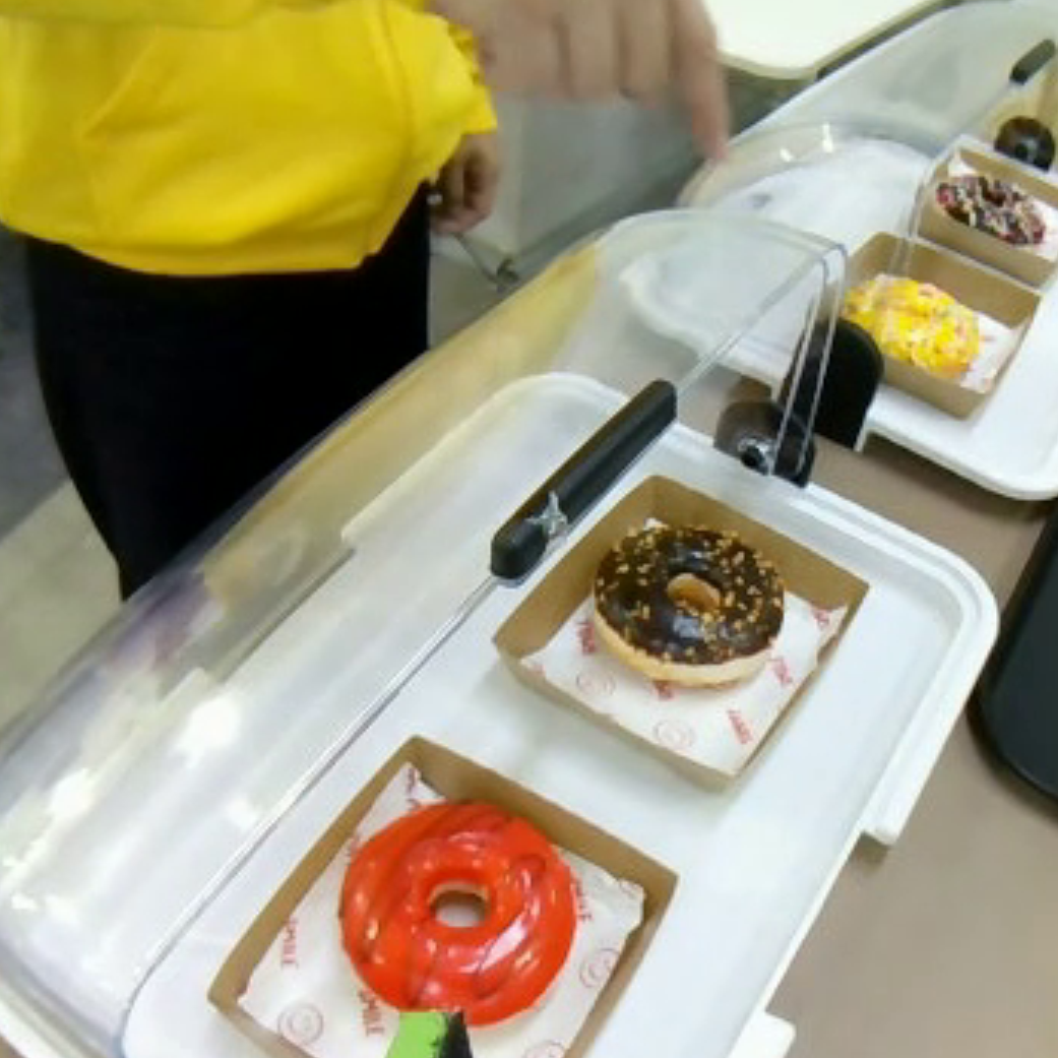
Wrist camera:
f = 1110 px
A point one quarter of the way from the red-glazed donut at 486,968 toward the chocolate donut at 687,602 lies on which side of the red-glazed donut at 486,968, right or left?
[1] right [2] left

[1] right

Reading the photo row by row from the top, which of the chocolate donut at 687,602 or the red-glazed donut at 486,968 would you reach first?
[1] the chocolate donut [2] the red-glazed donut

[1] the chocolate donut

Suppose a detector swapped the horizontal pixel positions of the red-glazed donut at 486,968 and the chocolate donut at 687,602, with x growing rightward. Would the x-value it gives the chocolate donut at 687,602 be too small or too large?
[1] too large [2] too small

[2] too small

